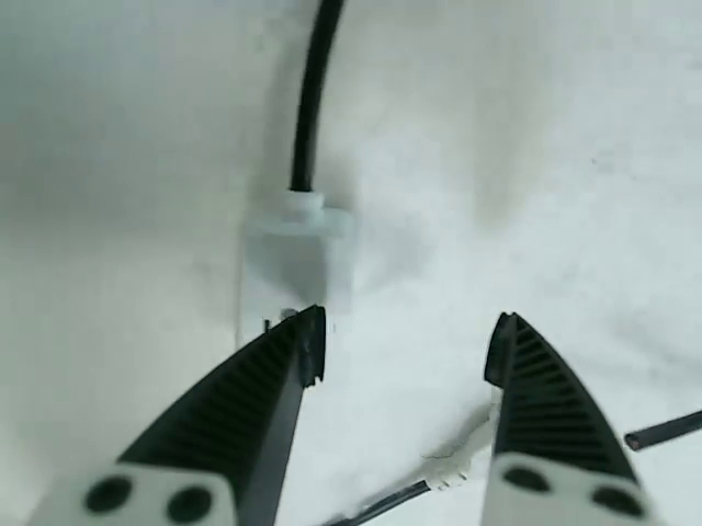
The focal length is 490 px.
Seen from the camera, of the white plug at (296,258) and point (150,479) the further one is the white plug at (296,258).
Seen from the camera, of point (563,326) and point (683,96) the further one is point (563,326).
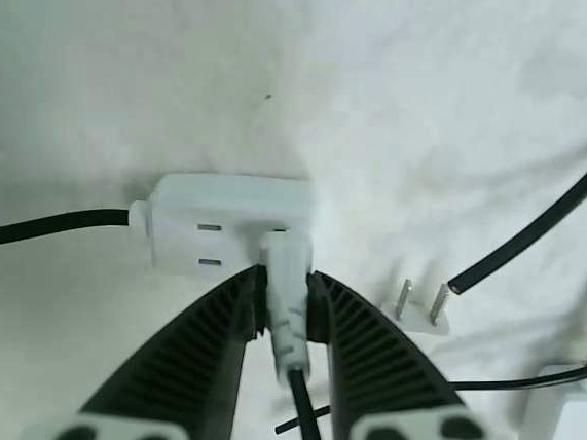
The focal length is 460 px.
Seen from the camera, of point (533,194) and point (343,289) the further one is point (533,194).
